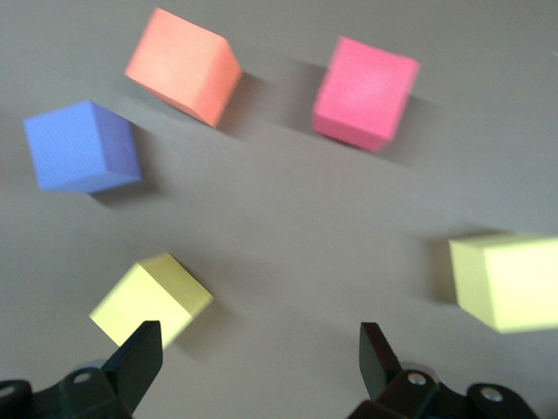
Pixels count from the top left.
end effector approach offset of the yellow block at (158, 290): 10 centimetres
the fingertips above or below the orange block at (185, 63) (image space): below
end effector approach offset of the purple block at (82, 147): 12 centimetres
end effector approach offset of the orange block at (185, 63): 11 centimetres
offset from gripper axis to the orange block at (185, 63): left 7 centimetres, up 17 centimetres
